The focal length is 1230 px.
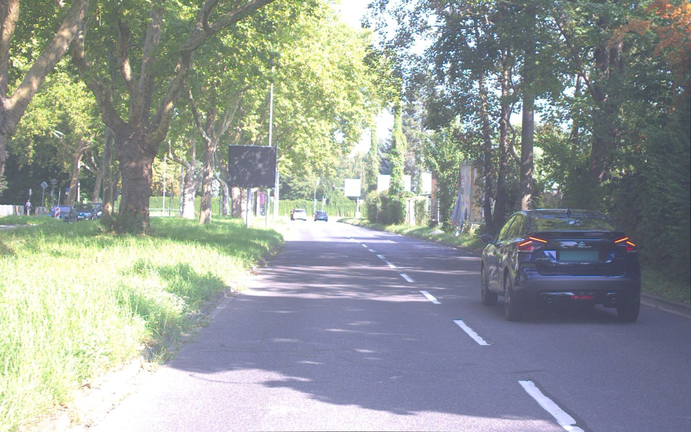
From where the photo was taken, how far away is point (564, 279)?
613 inches

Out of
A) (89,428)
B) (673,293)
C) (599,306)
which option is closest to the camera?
(89,428)

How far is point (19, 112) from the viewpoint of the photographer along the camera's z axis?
22167mm

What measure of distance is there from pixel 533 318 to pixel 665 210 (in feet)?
25.3

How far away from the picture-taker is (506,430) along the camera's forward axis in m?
8.93

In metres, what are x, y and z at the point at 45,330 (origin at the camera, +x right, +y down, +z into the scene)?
(-2.52, 1.00, 10.43)

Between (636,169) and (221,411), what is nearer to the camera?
(221,411)

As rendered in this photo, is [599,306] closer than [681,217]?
Yes

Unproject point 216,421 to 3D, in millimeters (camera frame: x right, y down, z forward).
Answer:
(-938, 1541, 9117)

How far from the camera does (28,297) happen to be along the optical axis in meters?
11.5

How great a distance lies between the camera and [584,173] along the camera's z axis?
32267 mm

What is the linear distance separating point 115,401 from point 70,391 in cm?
92

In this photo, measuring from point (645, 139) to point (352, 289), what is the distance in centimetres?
709

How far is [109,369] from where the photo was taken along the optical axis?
33.6 feet

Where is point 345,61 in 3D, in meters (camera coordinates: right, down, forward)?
(0.10, -7.00, 57.90)

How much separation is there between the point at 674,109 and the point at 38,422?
17.5 metres

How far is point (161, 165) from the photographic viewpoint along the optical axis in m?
36.2

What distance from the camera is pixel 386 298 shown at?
2086cm

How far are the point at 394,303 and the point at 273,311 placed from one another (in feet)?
8.53

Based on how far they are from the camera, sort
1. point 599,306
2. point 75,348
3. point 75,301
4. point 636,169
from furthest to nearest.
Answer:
point 636,169, point 599,306, point 75,301, point 75,348

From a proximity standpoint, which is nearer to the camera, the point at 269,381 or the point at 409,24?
the point at 269,381

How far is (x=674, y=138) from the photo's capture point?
21.9 m

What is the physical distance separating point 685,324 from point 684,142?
18.3 feet
